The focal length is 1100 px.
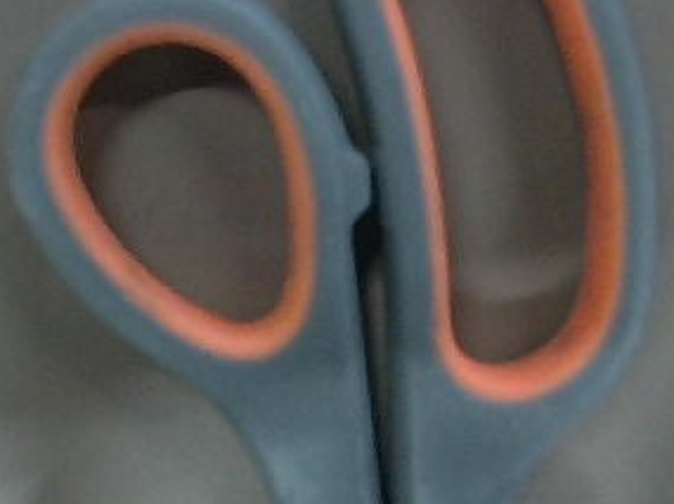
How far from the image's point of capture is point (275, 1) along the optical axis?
0.457 ft

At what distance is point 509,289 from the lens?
148 millimetres

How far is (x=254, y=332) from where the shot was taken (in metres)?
0.137

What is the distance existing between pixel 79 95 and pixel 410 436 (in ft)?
0.196

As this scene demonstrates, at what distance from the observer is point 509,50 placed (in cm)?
14.3

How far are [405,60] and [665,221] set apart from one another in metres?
0.042

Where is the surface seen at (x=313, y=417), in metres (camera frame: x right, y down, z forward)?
(-0.003, 0.021, 0.138)

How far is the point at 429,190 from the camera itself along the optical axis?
0.137 meters

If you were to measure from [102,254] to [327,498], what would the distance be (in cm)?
4.2

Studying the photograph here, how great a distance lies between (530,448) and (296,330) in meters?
0.034

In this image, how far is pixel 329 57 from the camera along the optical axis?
5.53 inches

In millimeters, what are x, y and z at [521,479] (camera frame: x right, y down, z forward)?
(23, 29, 144)

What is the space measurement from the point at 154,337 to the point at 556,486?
2.35 inches

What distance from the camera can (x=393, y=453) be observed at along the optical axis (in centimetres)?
14.3

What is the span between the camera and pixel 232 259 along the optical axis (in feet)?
0.471

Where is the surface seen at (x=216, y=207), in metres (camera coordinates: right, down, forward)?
(-0.016, -0.006, 0.142)

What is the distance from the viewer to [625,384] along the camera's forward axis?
0.501 ft
